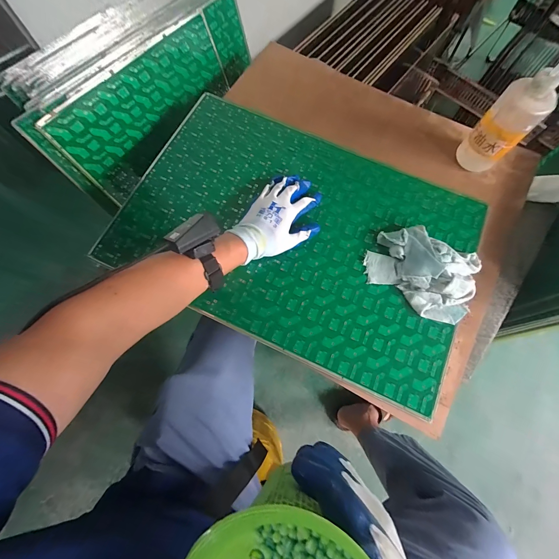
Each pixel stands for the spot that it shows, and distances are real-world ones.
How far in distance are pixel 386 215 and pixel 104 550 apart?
21.66 inches

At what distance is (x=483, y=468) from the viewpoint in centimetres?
79.0

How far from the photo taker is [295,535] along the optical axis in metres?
0.11

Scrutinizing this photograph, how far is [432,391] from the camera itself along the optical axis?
0.41 meters

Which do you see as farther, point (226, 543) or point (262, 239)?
point (262, 239)

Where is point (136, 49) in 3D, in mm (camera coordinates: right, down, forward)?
(-273, -436, 509)

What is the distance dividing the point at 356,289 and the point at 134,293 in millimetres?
332

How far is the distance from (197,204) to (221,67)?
401mm

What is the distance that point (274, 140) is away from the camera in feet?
1.73

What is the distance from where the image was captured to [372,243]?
47.9cm

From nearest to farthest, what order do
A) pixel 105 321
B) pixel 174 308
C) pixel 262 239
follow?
pixel 105 321 → pixel 174 308 → pixel 262 239

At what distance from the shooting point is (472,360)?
43.6 cm

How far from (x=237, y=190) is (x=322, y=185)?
16.1cm

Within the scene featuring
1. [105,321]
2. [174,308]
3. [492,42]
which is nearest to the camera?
[105,321]

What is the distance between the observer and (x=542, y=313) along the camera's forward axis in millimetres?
464

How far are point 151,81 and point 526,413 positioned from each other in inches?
62.11

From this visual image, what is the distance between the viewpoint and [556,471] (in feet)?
3.03

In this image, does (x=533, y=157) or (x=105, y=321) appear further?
(x=533, y=157)

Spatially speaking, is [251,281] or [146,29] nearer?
[251,281]

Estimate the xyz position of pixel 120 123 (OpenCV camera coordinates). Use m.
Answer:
(-0.323, -0.316, 0.544)

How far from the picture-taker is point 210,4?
56.0cm

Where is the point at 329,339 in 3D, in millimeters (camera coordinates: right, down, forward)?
(80, 96, 428)

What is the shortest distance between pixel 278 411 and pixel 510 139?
0.87 metres
